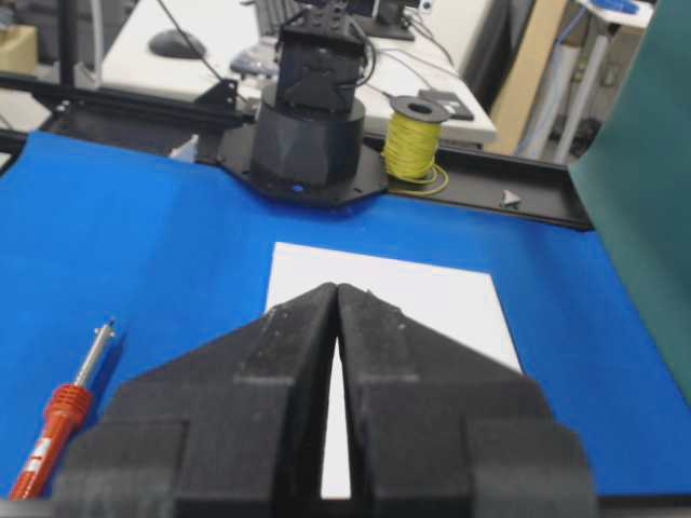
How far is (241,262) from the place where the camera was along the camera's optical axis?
1.962 feet

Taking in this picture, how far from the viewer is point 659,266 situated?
2.073 feet

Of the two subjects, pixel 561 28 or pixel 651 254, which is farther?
pixel 561 28

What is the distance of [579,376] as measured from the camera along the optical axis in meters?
0.554

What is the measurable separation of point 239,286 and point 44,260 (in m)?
0.152

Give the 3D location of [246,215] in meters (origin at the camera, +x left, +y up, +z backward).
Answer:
(0.090, 0.051, -0.668)

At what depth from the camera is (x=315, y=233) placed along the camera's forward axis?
0.662 meters

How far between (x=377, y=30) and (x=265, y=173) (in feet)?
3.006

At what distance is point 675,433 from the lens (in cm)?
51.6

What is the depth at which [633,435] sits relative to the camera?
505mm

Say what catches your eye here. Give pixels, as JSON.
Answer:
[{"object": "iron", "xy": [59, 426]}, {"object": "yellow wire spool", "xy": [416, 141]}]

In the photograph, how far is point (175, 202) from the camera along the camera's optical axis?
2.184 ft

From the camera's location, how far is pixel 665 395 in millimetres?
554

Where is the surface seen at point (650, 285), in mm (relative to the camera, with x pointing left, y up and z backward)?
(-284, -15, -644)

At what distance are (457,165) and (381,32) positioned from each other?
72.7 centimetres

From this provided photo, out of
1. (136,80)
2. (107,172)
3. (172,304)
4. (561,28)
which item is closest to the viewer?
(172,304)

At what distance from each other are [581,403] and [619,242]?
0.248m

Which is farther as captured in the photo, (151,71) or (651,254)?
(151,71)
